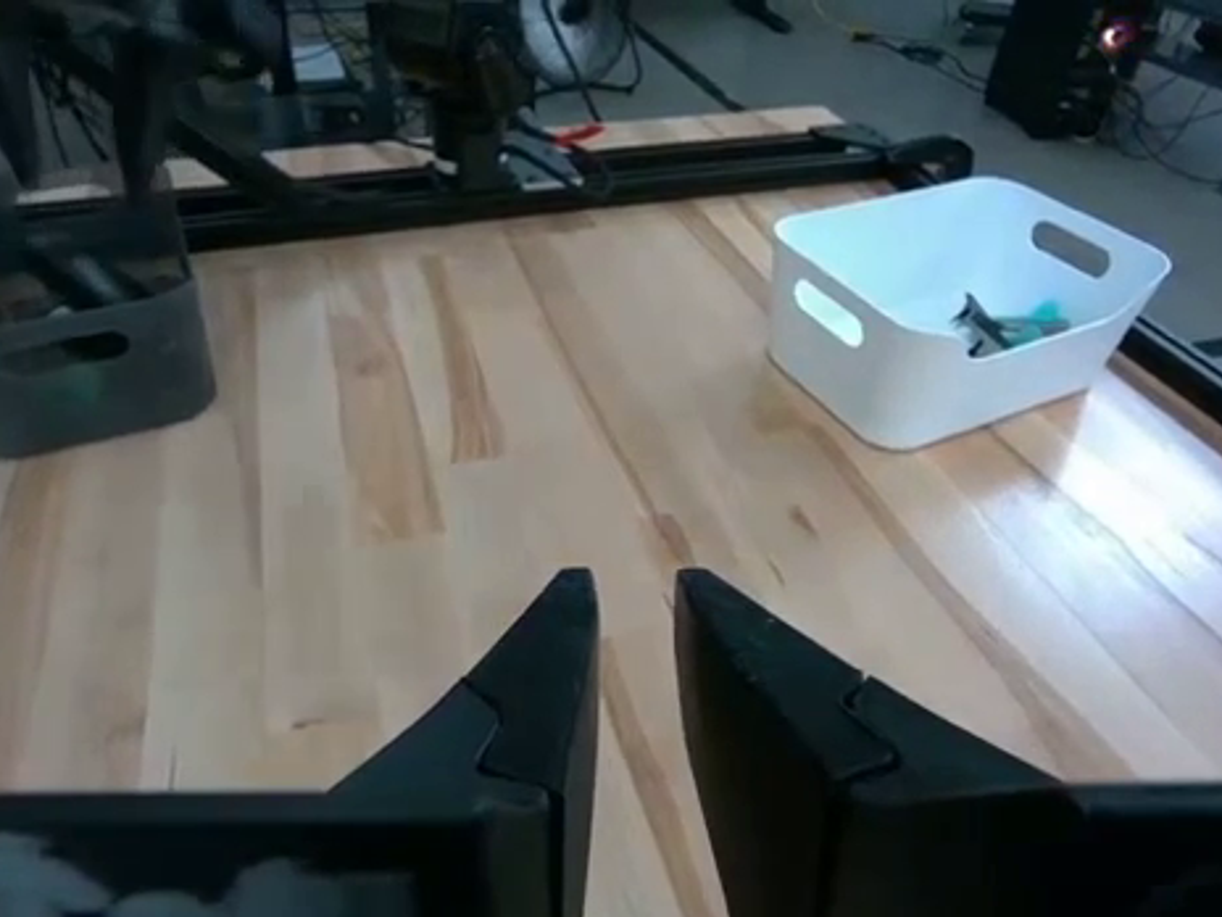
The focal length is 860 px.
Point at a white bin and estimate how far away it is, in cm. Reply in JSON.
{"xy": [883, 259], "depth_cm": 55.1}
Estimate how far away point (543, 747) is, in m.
0.064
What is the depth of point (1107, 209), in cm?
278.3
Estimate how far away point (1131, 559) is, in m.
0.416
